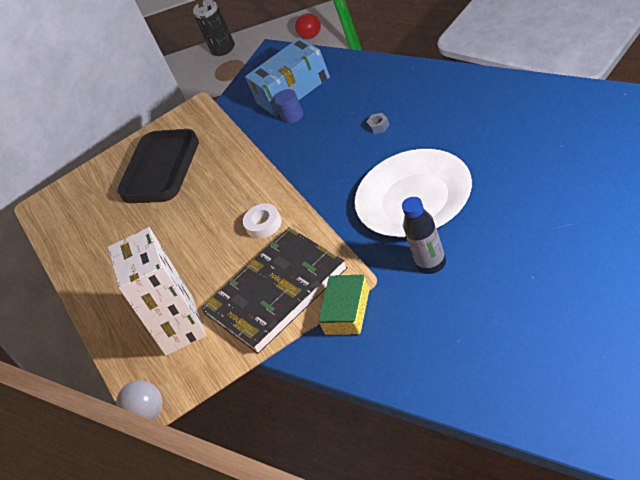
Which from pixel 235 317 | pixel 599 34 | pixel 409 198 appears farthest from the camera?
pixel 599 34

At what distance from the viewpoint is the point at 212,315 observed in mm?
1599

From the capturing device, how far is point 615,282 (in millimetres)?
1443

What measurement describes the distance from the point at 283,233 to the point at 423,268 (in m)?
0.254

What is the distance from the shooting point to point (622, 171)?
157.4cm

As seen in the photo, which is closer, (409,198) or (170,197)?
(409,198)

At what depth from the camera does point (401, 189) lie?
1683 mm

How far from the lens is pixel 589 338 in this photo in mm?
1396

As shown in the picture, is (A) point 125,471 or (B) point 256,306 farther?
(B) point 256,306

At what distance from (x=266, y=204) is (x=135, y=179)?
0.309 m

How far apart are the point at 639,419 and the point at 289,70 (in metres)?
0.910

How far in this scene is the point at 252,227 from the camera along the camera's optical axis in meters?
1.702

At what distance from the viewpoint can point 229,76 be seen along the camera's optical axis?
2.921 metres

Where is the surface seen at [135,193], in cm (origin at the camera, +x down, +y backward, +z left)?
(-8.4, -187.5, 33.5)

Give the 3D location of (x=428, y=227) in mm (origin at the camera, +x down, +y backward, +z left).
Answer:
(-18, -1486, -156)

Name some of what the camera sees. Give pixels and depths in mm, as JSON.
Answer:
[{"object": "nut", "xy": [378, 123], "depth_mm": 1787}, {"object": "plate", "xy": [408, 179], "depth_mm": 1693}]

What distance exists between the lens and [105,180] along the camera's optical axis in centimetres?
193.1

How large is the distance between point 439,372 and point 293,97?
64.6cm
